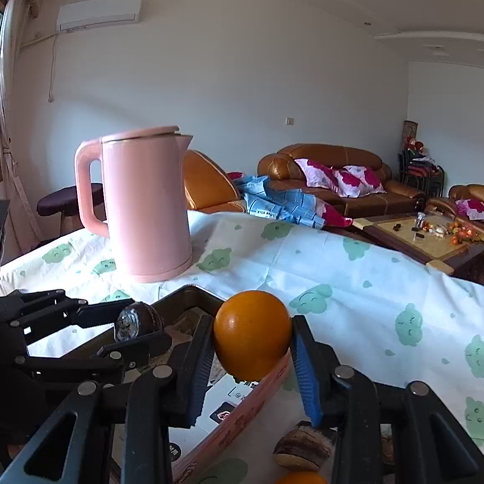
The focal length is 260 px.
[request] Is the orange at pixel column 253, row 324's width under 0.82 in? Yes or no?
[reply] no
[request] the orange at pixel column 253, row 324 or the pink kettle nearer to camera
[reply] the orange
